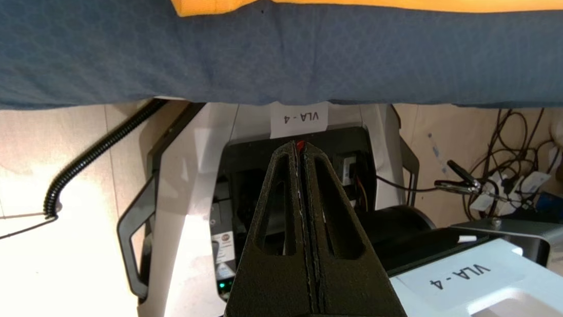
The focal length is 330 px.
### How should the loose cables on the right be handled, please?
Move them gently and avoid pulling or snagging them, as they are tangled.

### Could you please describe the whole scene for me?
A dark gripper points up the middle of the view toward a blue-grey fabric with orange parts that stretches across the top. Below the fabric is a grey and black piece of equipment on a pale floor, with labels reading VLA-4. Black cables lie on both sides, including a coiled one on the left.

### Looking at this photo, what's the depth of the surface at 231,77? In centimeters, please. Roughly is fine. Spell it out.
Twenty centimetres

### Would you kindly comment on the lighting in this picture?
Very bright at the lower left, darker elsewhere.

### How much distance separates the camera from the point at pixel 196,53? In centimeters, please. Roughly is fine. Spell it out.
Seventeen centimetres

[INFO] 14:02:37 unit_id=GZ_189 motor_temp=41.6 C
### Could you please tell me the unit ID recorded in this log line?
GZ_189

